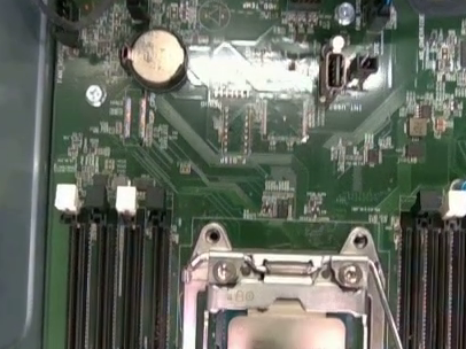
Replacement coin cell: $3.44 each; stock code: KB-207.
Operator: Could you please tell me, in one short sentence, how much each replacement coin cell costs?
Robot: Each replacement coin cell costs $3.44.
Operator: Determine the physical width of the round silver battery at <160, 57>.
Robot: 2.3 cm
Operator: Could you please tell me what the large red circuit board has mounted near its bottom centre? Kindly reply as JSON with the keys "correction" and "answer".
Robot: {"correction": "The circuit board is green, not red.", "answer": "A metal-framed processor socket"}
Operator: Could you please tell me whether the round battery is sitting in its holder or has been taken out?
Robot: Sitting in its holder
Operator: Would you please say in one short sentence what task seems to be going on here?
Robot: Someone or something appears to be assembling or servicing a computer motherboard.
